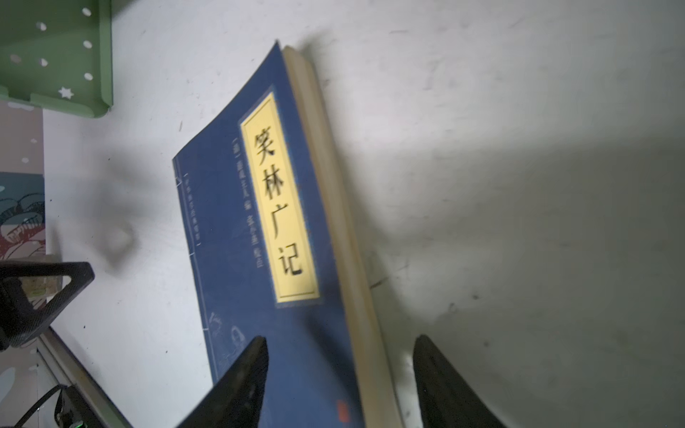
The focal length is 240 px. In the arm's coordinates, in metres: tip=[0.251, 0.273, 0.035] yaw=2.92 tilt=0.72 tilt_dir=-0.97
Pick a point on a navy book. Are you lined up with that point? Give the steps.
Navy book: at (267, 283)
Going straight down, the gripper lands at: (343, 343)
Error right in the image ~ -0.047 m
Error up in the image ~ 0.015 m
Image right, in the arm's axes = (cos(yaw), sin(yaw)) = (cos(2.92), sin(2.92)) = (-0.976, 0.220)
Image up, in the arm's axes = (-sin(yaw), cos(yaw)) = (-0.220, -0.976)
Move = error right * image right + error up * image up = -0.047 * (-0.976, 0.220) + 0.015 * (-0.220, -0.976) = (0.043, -0.025) m
Goal = tip + move = (0.251, 0.273) + (0.043, -0.025) = (0.294, 0.248) m
Distance to move = sqrt(0.043**2 + (-0.025)**2) = 0.050 m
Lined up (within 0.02 m)? 0.050 >= 0.02, so no
